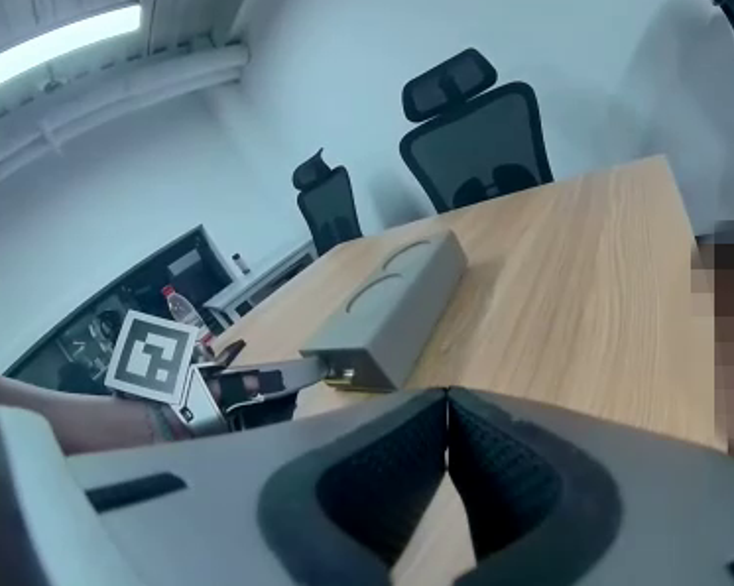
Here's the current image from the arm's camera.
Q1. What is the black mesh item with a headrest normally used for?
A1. It is normally used for sitting on.

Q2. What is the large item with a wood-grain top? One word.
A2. Table

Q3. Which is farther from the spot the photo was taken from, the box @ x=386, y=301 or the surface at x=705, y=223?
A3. surface at x=705, y=223

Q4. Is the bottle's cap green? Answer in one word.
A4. Red

